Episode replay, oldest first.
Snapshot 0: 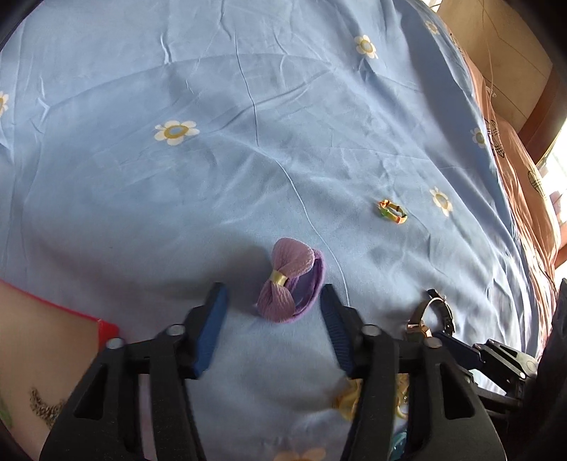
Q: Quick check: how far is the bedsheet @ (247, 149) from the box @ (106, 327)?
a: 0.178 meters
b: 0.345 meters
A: a: 0.178 meters
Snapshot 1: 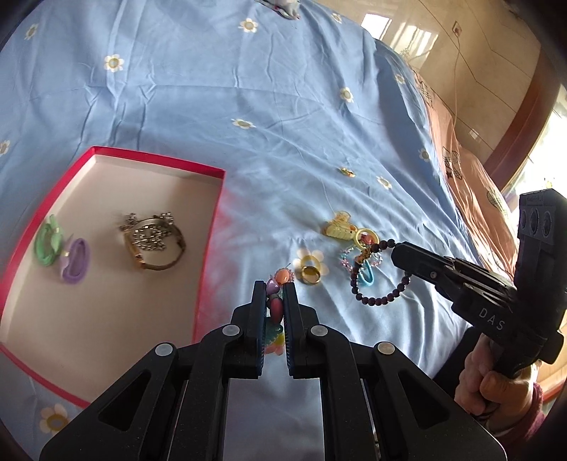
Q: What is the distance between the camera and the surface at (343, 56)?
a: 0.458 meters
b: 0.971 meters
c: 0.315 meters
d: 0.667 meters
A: a: 0.458 meters
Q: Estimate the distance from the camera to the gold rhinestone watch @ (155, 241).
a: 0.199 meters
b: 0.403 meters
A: a: 0.199 meters
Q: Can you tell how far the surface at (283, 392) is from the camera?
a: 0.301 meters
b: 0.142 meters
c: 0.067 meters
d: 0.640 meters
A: b: 0.142 meters
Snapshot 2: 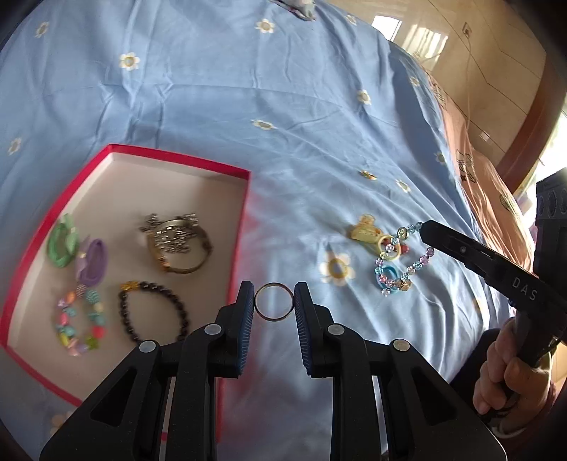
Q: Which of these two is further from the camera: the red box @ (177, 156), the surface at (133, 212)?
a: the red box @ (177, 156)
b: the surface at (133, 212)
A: a: the red box @ (177, 156)
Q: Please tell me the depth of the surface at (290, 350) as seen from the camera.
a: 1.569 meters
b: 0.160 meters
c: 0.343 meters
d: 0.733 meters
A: b: 0.160 meters
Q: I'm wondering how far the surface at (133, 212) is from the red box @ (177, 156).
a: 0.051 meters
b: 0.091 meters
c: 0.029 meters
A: b: 0.091 meters
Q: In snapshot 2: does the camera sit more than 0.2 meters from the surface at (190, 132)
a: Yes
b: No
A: a: Yes
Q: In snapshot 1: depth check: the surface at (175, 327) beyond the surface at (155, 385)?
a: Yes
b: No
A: a: Yes
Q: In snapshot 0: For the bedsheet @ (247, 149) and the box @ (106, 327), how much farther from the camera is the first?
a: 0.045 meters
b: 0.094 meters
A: b: 0.094 meters
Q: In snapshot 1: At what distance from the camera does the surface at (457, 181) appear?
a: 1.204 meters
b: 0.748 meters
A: b: 0.748 meters
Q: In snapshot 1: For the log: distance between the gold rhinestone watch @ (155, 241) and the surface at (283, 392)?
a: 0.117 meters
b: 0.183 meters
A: b: 0.183 meters
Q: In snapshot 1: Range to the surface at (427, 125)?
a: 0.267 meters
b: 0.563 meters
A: b: 0.563 meters
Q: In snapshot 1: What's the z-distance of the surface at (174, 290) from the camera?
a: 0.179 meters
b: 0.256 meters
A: a: 0.179 meters
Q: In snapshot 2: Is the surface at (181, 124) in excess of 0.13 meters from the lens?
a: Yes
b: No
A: a: Yes
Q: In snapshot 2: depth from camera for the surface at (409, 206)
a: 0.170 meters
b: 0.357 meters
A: b: 0.357 meters
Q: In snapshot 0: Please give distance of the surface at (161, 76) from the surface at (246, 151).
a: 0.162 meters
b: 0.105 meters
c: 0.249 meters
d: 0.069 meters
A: a: 0.162 meters
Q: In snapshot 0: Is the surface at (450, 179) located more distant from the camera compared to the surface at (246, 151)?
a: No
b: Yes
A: b: Yes
